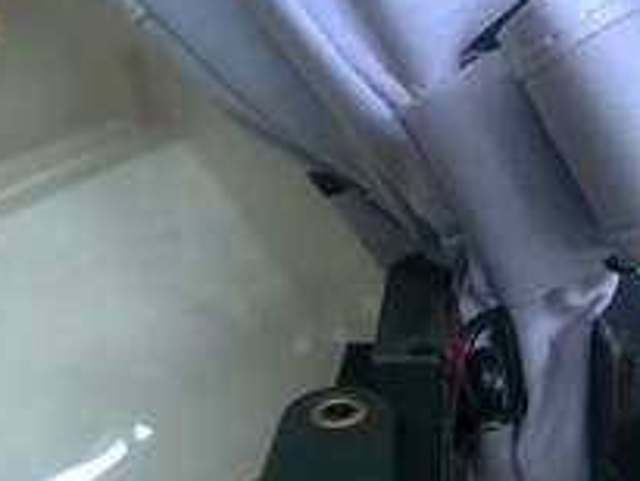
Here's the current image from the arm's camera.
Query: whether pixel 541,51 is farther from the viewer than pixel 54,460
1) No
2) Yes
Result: 1
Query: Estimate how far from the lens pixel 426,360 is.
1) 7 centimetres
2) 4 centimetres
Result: 1
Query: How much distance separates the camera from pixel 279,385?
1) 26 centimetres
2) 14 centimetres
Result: 1
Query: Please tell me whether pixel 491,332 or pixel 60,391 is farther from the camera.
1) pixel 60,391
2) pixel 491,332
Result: 1
